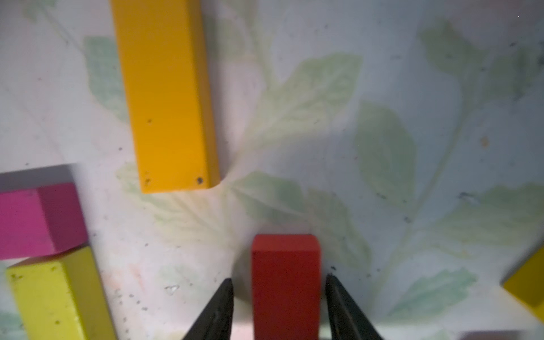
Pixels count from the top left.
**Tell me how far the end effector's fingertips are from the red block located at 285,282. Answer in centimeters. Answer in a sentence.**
The gap from the gripper tips to the red block located at 285,282 is around 1.6 centimeters.

